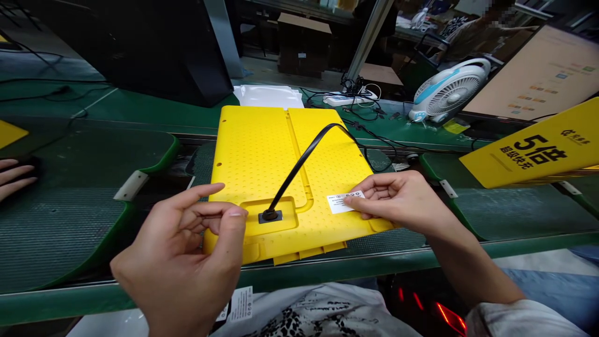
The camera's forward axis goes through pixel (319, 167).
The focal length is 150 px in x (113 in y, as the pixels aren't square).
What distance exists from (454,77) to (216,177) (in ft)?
2.680

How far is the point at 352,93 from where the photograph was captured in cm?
64.4

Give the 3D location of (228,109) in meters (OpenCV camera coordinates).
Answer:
(-0.166, -0.142, 0.275)

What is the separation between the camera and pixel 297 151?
238 millimetres

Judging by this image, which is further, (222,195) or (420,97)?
(420,97)

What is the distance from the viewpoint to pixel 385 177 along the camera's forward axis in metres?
0.178

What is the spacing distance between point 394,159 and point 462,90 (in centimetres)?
41.8

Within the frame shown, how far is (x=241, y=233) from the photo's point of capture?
0.123 meters

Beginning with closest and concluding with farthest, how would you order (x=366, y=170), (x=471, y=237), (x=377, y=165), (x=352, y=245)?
1. (x=471, y=237)
2. (x=366, y=170)
3. (x=352, y=245)
4. (x=377, y=165)

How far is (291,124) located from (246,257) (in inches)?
10.10

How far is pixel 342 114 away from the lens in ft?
2.059

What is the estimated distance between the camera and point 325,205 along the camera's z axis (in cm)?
19.0

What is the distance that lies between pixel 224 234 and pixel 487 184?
809 mm

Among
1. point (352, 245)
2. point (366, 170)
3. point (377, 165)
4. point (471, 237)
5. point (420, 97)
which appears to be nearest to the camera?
point (471, 237)

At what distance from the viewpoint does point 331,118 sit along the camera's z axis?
31.7 cm

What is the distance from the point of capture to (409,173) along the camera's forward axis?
16.7 centimetres

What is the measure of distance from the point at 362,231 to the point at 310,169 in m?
0.123

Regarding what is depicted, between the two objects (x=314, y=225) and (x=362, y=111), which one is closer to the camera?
(x=314, y=225)

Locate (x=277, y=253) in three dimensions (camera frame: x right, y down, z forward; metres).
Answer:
(-0.042, 0.114, 0.151)

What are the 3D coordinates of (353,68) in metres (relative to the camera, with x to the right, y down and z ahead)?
(0.143, -0.547, 0.622)

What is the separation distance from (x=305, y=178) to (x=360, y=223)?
0.334ft

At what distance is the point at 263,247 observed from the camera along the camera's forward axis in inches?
5.92

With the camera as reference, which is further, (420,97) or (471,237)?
(420,97)
